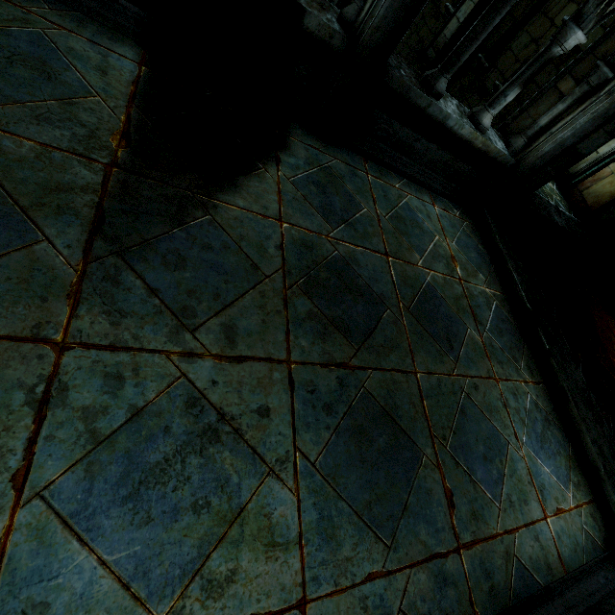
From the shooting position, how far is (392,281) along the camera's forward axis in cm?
341

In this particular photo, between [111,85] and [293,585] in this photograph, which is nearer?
[293,585]

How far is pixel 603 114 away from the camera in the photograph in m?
4.03

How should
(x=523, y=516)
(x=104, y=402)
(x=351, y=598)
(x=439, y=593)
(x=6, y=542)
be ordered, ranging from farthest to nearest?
(x=523, y=516) > (x=439, y=593) > (x=351, y=598) > (x=104, y=402) > (x=6, y=542)

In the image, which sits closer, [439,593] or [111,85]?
[439,593]

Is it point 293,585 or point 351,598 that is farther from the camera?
point 351,598

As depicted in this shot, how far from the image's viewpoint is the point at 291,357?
2324mm

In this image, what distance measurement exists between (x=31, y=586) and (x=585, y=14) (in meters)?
6.32

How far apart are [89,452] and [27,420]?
313mm

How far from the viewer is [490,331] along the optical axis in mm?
4039

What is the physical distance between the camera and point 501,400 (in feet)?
11.4

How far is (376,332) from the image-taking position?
2.92 meters

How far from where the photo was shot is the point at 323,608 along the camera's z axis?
1.73 metres

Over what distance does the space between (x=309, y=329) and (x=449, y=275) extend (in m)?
2.53

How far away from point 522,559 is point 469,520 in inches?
26.1

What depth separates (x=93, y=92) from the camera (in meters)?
2.45

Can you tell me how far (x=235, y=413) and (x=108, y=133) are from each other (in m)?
2.31

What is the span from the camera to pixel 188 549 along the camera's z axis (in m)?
1.54

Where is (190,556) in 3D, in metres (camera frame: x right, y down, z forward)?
(-0.58, 1.24, 1.53)

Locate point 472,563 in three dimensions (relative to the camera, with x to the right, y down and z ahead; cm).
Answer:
(126, 196, 236)

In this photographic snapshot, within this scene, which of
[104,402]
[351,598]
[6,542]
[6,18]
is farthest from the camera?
[6,18]

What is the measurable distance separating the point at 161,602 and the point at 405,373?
228 centimetres

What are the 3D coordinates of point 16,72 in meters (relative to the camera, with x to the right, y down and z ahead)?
(-2.06, -1.67, 2.18)
